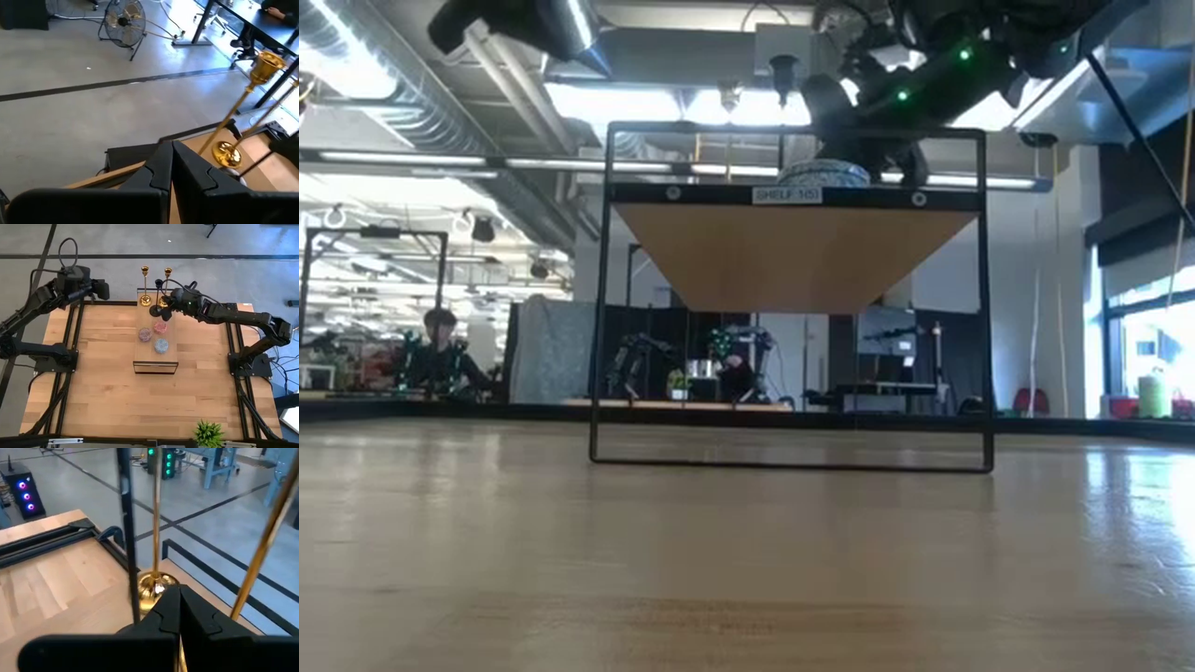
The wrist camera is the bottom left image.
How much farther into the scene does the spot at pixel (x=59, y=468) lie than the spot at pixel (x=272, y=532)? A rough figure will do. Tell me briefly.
The spot at pixel (x=59, y=468) is 3.7 m farther back.

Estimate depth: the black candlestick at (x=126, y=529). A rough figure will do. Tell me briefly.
Maybe 0.1 m.

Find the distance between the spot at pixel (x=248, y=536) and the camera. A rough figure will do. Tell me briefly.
It's 2.1 m away.

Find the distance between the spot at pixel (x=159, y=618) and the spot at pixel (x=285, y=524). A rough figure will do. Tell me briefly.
They're about 2.8 m apart.

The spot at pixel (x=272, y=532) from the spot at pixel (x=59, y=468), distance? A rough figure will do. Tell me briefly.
Looks like 4.4 m.

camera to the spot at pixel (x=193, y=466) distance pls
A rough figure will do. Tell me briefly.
3.7 m from the camera.

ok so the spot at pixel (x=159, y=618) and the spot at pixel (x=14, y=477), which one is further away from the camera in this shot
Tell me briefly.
The farther one is the spot at pixel (x=14, y=477).

